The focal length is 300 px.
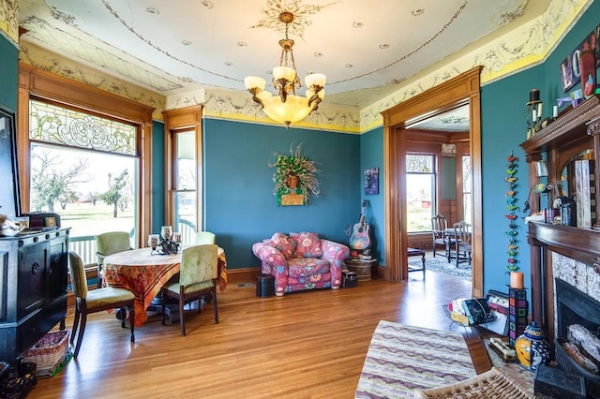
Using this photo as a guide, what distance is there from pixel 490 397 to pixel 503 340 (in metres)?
1.65

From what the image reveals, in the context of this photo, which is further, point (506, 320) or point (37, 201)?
point (37, 201)

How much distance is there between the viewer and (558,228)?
202cm

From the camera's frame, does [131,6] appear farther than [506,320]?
No

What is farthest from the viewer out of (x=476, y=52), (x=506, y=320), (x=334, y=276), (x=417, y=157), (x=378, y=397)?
(x=417, y=157)

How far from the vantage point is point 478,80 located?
3596 mm

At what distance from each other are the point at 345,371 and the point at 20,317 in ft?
8.01

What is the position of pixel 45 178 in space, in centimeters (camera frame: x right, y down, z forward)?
(-334, -28, 389)

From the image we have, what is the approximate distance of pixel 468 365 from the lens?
8.31 ft

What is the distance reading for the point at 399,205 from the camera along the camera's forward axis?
5238 millimetres

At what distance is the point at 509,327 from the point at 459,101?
274 centimetres

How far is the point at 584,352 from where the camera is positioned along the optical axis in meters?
1.92

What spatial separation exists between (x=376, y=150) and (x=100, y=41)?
438cm

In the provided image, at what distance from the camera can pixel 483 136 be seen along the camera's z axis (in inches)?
140

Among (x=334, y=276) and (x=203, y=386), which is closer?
(x=203, y=386)

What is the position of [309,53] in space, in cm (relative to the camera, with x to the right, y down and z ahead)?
(11, -166, 337)

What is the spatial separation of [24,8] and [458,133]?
8.85 metres

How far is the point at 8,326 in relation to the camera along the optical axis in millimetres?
2020

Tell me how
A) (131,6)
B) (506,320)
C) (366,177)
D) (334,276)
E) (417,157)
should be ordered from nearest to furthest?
(131,6) → (506,320) → (334,276) → (366,177) → (417,157)

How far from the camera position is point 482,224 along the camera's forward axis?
355cm

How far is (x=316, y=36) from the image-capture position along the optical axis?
2.99m

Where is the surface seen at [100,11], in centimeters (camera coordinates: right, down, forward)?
(-177, -167, 264)

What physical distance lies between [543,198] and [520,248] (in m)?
0.61
